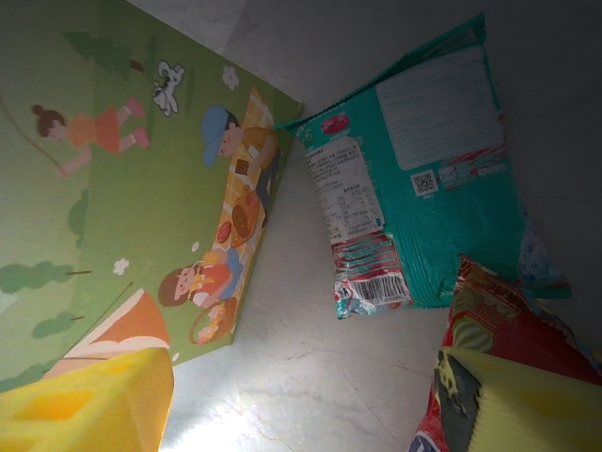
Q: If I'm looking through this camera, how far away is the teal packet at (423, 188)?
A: 7.9 inches
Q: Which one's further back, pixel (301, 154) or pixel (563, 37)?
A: pixel (301, 154)
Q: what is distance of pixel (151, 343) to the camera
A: 9.0 inches
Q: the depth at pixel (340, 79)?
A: 10.7 inches
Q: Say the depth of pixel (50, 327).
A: 6.5 inches
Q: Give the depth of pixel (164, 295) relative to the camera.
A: 8.6 inches
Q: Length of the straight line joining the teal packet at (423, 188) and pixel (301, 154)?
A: 4.5 inches
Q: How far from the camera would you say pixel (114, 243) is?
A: 6.9 inches
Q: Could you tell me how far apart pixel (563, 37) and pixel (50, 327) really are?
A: 12.0 inches
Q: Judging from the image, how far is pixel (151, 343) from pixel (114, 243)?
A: 3.3 inches
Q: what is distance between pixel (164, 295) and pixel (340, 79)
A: 7.6 inches
